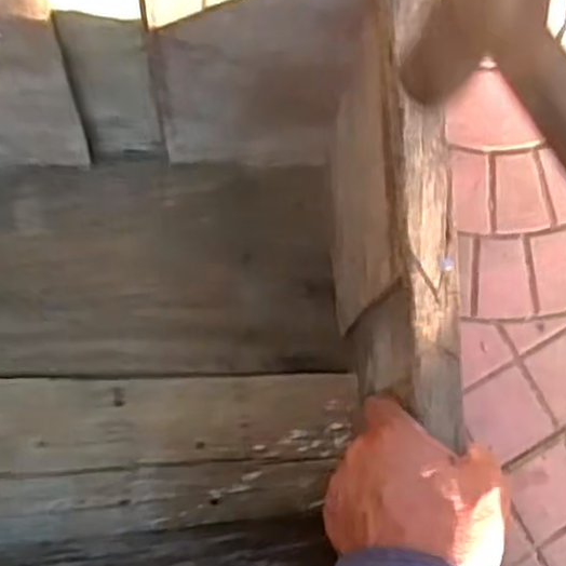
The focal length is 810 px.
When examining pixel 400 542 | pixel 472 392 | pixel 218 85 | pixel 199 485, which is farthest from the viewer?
pixel 472 392

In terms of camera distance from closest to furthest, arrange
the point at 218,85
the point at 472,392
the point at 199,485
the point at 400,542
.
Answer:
the point at 400,542 → the point at 218,85 → the point at 199,485 → the point at 472,392

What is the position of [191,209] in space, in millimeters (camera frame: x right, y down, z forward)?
(-76, -60, 736)

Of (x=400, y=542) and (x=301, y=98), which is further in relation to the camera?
(x=301, y=98)

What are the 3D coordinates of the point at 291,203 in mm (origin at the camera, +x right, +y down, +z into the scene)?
(9, -68, 752)

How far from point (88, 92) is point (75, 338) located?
0.640 feet

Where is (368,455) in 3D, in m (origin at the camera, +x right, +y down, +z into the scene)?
(0.043, 0.086, 0.398)

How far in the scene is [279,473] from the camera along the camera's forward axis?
68.2cm

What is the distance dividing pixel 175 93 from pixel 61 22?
0.088 meters

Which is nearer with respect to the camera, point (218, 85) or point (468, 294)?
point (218, 85)

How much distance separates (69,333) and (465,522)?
434 millimetres

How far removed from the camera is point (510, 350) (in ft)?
2.508

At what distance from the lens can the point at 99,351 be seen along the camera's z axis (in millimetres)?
703

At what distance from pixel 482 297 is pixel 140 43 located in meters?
0.375

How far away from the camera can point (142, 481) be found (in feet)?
2.228

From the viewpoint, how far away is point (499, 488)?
0.384 m

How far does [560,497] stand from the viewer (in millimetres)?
725

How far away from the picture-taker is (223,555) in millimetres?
542

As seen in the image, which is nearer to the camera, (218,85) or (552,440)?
(218,85)

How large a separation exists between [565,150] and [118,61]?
0.409 metres

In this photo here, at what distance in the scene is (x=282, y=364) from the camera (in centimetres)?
70.7

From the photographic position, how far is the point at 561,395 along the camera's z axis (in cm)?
75.7

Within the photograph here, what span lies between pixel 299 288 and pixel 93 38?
0.256m
